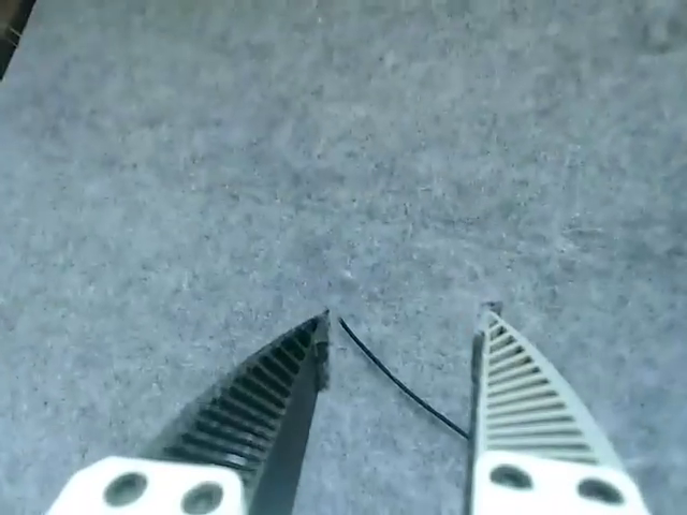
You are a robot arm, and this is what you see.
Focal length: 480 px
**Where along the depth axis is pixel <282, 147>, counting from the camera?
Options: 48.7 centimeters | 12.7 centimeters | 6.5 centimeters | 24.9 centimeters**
24.9 centimeters

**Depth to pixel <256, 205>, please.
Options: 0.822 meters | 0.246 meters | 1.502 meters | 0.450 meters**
0.246 meters

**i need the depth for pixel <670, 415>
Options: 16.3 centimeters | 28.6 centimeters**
16.3 centimeters

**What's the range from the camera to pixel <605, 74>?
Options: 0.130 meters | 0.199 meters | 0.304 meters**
0.199 meters

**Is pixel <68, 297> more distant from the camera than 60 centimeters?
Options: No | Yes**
No

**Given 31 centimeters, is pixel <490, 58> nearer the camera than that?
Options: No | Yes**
Yes

